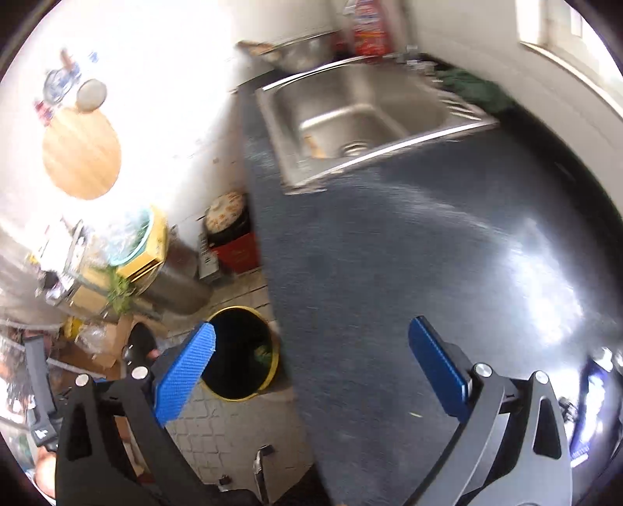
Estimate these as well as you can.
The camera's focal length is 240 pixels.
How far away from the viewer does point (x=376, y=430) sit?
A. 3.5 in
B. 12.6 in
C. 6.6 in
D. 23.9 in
C
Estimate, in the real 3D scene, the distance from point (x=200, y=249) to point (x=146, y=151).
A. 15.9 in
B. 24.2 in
B
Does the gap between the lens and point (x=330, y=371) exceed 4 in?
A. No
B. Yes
B
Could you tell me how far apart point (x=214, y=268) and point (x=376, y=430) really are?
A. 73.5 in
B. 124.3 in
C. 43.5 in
C
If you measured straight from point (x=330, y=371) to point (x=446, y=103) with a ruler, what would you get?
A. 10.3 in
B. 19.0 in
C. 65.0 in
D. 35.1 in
B
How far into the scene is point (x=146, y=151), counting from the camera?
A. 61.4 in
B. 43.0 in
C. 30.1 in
C
